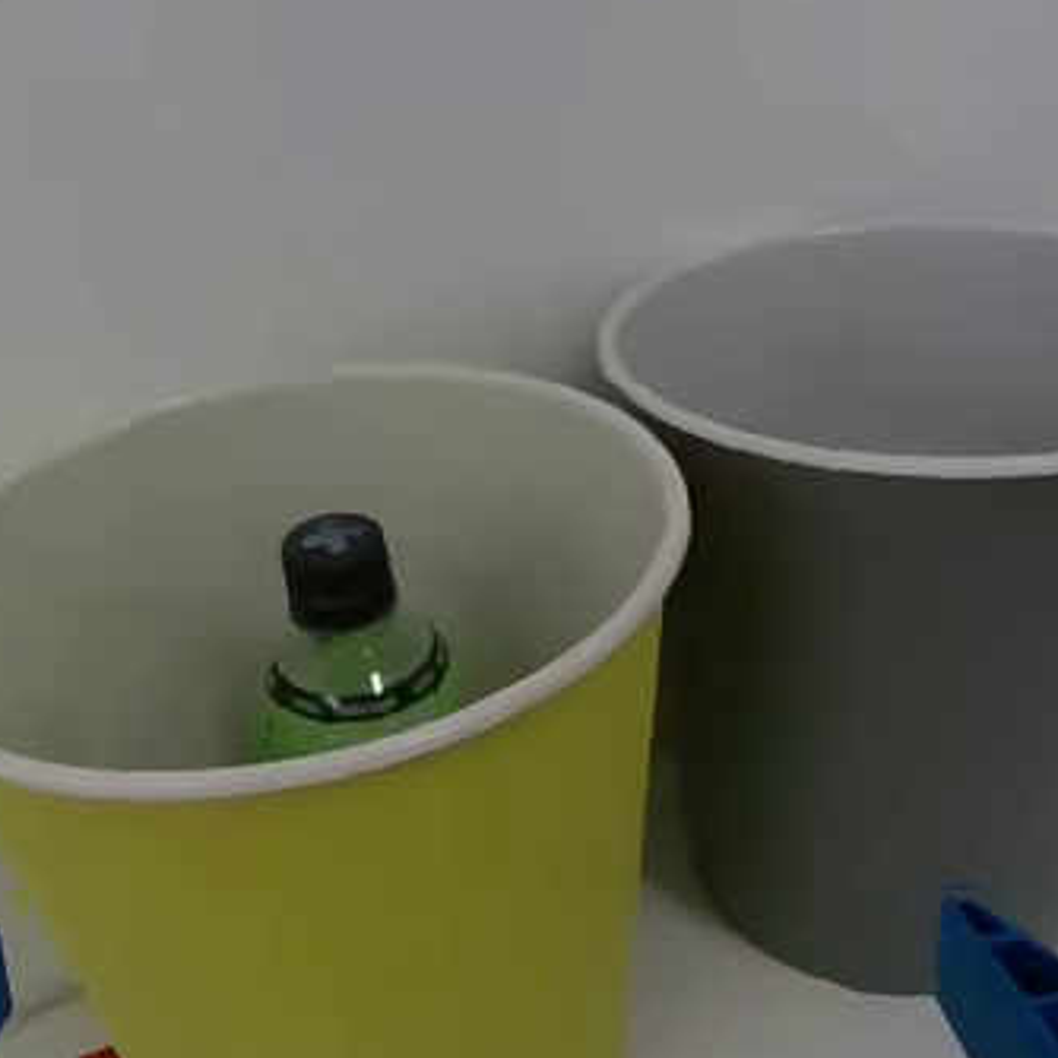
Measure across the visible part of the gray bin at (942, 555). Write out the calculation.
Real span ≈ 28.2 cm
Edges: (923, 229), (923, 989)
Apparent span = 989 - 229 = 760 px
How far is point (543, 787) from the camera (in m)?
0.277
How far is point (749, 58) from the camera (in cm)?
43.4
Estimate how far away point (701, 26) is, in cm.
42.2
